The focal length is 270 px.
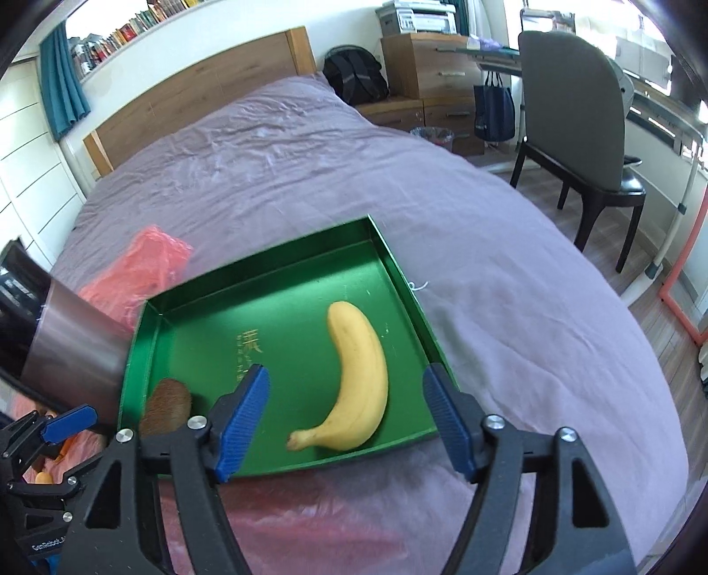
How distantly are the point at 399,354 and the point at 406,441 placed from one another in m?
0.077

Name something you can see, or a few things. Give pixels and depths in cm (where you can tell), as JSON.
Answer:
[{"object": "steel cylinder", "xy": [75, 349]}, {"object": "brown kiwi", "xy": [166, 406], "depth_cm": 18.3}, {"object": "red plastic bag", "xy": [141, 265], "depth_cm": 34.9}, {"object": "yellow banana", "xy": [359, 376], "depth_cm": 17.2}, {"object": "chair", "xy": [579, 128]}, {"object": "green tray", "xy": [283, 270], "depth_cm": 29.4}]

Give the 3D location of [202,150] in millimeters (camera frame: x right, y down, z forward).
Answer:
(-567, -579, 862)

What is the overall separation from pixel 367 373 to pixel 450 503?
105 millimetres

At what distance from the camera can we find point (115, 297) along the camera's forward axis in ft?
1.133

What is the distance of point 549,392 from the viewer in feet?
0.482

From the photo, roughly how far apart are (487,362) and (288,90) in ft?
4.509

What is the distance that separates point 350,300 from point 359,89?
1467mm

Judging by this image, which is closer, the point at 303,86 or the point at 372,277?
the point at 372,277

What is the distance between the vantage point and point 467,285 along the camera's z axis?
0.228m

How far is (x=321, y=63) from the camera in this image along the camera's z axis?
1.162 m

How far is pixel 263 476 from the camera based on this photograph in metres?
0.148

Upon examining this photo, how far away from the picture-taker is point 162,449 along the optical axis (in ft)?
0.198

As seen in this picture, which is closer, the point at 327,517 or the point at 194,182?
the point at 327,517

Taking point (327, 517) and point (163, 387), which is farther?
point (163, 387)

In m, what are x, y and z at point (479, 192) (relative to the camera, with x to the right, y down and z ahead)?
(0.190, -0.147, 0.334)

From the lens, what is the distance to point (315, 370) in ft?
0.694

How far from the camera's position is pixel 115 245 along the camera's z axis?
0.512 m
